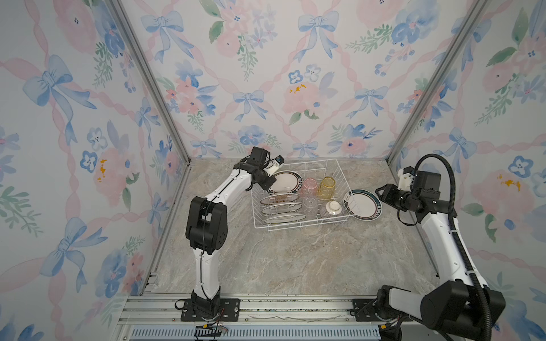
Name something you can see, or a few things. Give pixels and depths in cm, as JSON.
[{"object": "clear glass cup", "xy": [264, 241], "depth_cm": 92.1}]
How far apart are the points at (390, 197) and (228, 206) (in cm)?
53.2
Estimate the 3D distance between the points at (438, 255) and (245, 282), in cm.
63.1
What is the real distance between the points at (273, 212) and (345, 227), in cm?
33.5
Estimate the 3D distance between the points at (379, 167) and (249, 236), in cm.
81.4
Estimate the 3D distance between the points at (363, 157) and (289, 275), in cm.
81.8
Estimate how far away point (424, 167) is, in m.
0.988
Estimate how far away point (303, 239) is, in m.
0.929
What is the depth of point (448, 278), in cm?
42.3
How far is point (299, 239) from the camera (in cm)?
93.0
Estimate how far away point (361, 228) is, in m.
0.963
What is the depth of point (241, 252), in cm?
89.1
